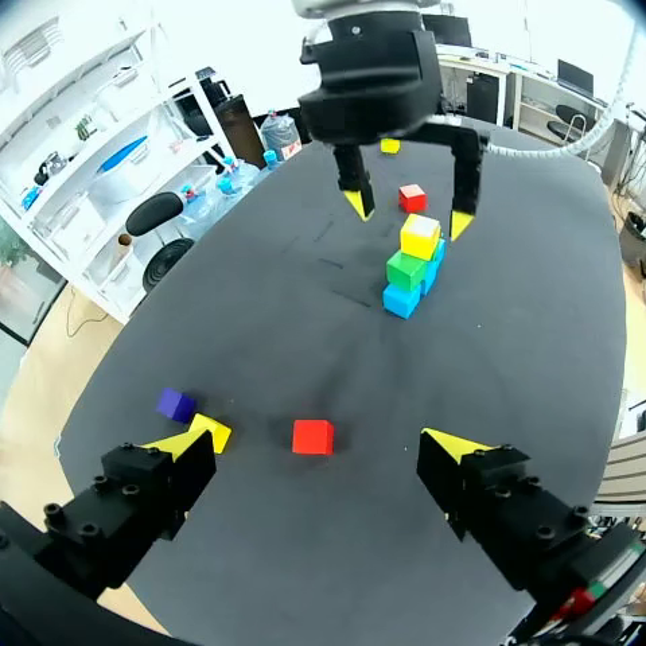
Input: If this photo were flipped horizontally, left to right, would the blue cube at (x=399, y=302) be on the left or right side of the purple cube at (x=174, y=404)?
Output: left
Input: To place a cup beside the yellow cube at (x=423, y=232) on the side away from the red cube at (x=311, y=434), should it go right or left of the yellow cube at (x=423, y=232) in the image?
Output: right
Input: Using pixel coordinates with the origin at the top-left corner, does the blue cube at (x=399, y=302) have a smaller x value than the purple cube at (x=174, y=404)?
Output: no
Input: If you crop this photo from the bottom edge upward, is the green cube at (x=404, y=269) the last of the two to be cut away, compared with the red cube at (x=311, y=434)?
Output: yes
